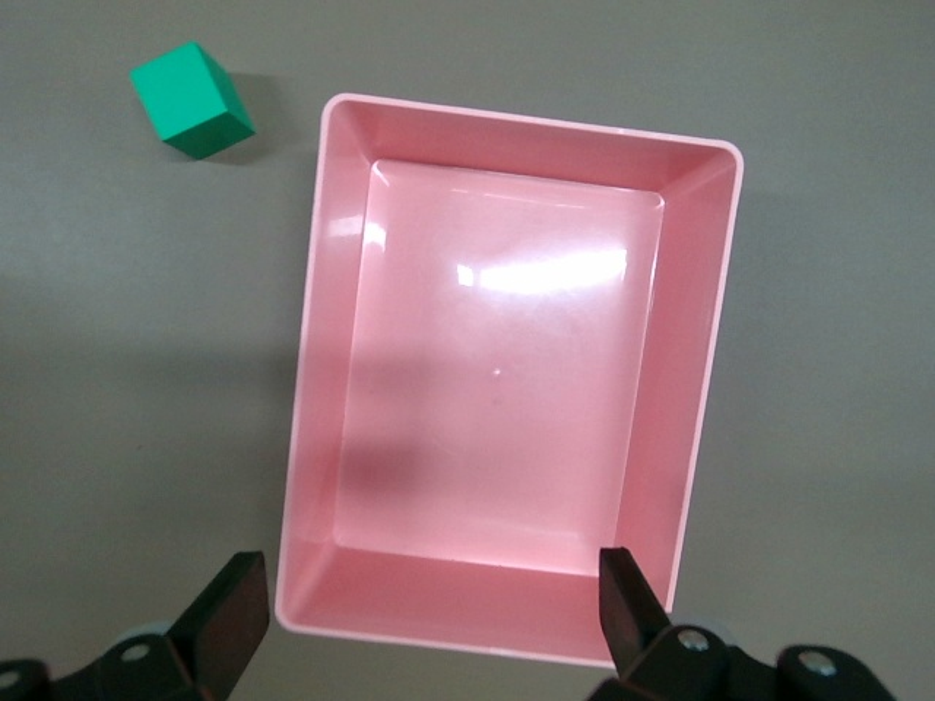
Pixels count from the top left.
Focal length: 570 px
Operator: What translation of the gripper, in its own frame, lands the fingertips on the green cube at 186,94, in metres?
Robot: Left by 0.171m / up by 0.203m / forward by 0.225m.
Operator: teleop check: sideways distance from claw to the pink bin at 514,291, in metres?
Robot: Right by 0.046m.
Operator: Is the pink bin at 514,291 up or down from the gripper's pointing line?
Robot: Up.
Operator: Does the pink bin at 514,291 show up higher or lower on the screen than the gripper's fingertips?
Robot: Higher.
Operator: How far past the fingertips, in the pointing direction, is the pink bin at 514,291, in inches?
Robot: ~10.6in.
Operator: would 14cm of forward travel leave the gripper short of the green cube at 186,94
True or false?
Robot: True.
